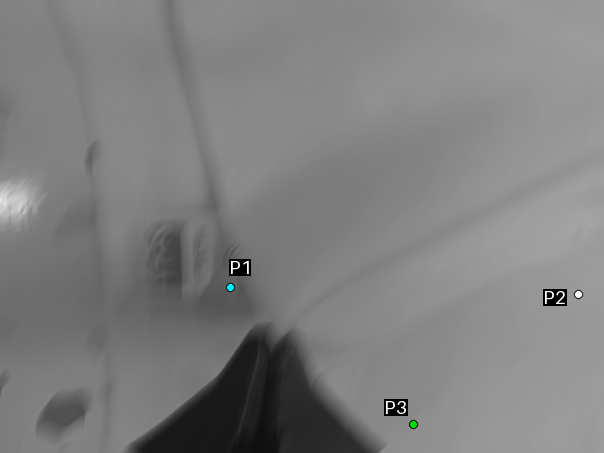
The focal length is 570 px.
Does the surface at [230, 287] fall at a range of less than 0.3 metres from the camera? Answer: yes
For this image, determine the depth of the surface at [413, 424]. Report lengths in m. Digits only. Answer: 0.213
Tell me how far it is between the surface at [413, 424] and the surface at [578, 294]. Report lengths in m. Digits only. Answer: 0.080
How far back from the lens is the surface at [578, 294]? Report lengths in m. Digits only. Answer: 0.215
